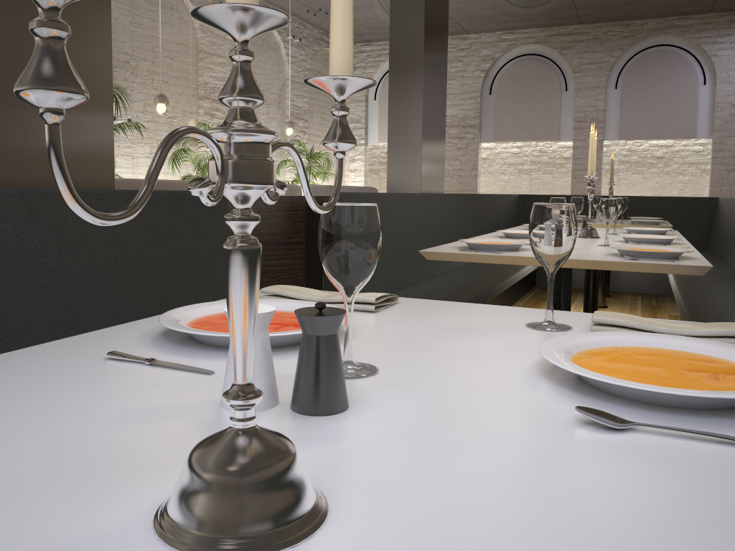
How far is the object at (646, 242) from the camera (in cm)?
316.8
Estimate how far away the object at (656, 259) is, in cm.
241.4
